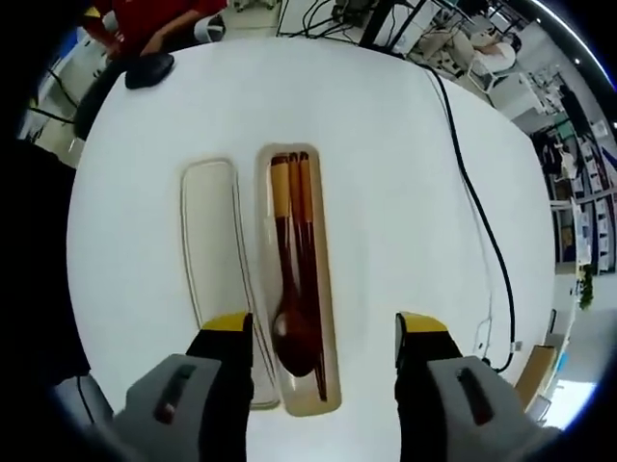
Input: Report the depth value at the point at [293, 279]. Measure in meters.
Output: 0.156 m
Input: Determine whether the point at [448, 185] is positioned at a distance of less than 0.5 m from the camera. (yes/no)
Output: yes
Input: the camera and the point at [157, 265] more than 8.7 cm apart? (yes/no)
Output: yes
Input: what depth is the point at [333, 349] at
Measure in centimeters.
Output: 15.7 cm
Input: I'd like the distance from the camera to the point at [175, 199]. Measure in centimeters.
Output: 15.0 cm
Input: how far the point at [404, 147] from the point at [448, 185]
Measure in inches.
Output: 3.0 in
